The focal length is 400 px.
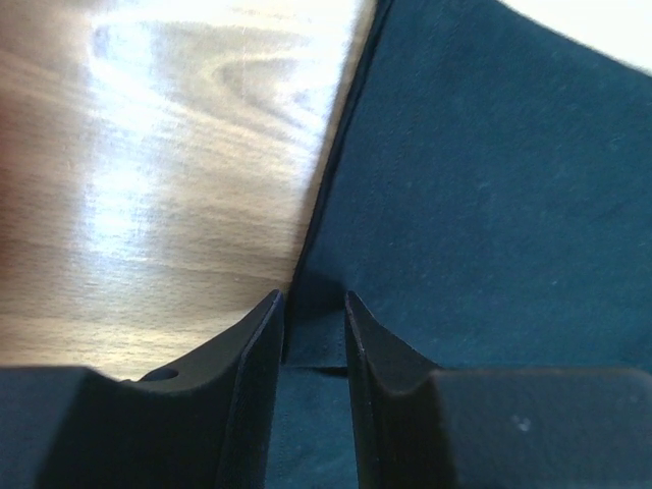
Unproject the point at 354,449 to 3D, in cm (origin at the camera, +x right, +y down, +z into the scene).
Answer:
(1.2, 9.8, 19.4)

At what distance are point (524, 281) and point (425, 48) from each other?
0.359 ft

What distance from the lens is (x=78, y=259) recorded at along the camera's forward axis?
0.424ft

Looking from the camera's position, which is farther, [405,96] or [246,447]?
[405,96]

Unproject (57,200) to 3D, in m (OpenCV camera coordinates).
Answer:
(-0.083, -0.015, 0.121)

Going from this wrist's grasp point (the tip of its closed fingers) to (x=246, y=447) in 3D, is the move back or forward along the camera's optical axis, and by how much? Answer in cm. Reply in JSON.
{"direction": "back", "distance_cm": 6.3}

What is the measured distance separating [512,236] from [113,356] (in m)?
0.16

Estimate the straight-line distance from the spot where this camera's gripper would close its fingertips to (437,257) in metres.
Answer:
0.05

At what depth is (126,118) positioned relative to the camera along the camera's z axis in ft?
0.38

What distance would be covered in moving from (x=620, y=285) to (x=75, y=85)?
0.788ft

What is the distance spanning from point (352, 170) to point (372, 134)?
0.01m

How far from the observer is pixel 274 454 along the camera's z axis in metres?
0.18

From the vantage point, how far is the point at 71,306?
135mm

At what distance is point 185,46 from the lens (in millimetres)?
113

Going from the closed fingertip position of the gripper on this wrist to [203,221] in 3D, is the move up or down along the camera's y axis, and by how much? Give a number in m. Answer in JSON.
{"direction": "up", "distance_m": 0.028}

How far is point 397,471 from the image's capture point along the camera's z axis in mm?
56

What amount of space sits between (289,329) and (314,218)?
0.05 m

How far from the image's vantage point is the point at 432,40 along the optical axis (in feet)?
0.42

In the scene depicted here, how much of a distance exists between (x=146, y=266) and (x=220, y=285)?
0.03m

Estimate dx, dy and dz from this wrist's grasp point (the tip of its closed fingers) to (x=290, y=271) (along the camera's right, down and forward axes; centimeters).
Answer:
(-0.8, -1.0, 0.1)

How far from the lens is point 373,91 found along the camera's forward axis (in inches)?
5.07

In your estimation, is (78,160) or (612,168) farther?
(612,168)

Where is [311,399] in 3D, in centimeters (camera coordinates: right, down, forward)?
(-0.8, 6.6, 17.4)

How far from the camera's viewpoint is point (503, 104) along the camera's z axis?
142mm

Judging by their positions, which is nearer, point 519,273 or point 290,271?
point 290,271

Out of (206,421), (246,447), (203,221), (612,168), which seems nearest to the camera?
(206,421)

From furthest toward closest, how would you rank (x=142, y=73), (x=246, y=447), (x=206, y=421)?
1. (x=142, y=73)
2. (x=246, y=447)
3. (x=206, y=421)
